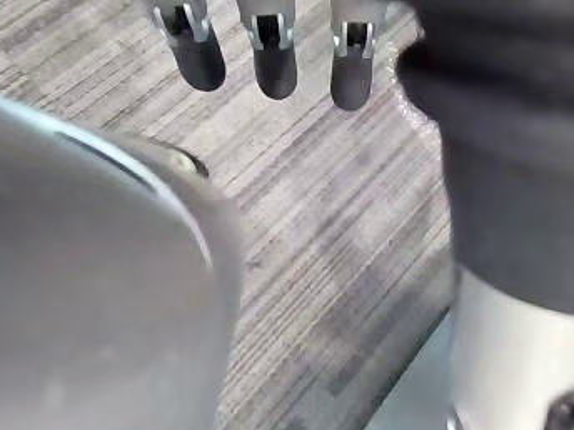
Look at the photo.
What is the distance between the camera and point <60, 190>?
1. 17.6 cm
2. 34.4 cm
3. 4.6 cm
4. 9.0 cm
1. 17.6 cm
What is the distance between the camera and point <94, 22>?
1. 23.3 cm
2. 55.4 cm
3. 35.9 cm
2. 55.4 cm
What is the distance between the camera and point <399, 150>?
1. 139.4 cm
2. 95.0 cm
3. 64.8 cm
3. 64.8 cm
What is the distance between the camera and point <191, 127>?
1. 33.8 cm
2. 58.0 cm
2. 58.0 cm
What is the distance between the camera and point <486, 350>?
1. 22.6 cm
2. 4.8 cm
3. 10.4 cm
3. 10.4 cm
